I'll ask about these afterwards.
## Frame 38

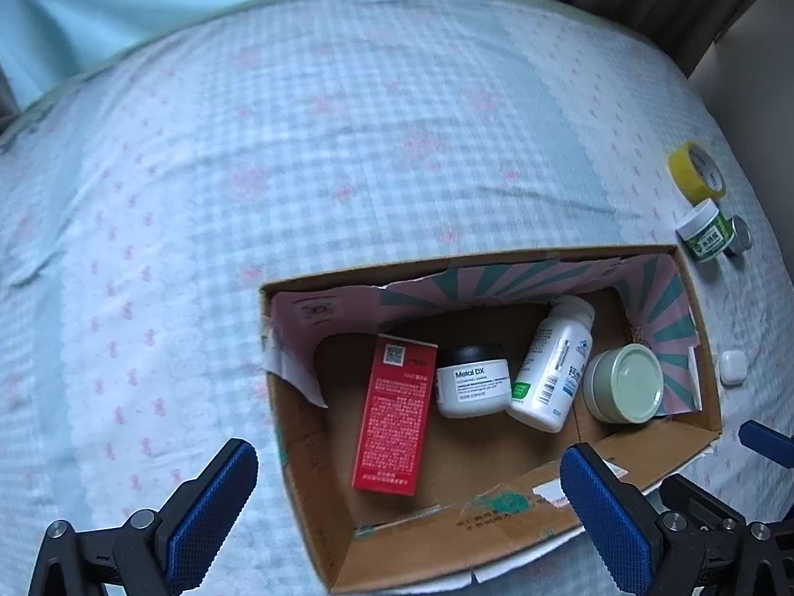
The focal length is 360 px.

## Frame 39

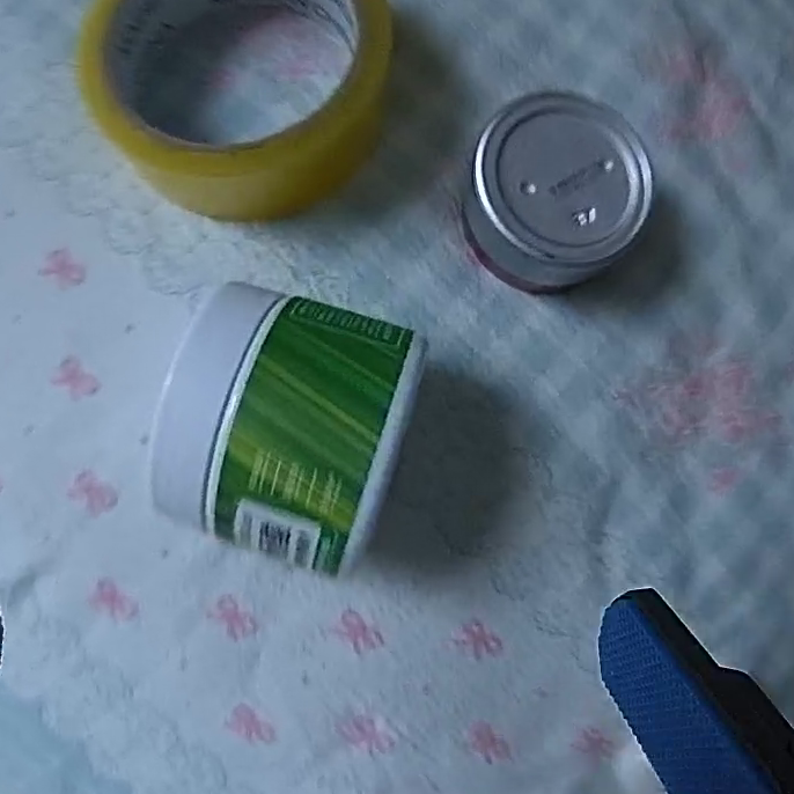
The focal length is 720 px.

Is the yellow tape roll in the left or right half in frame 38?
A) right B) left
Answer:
A) right
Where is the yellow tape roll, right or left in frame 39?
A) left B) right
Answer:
A) left
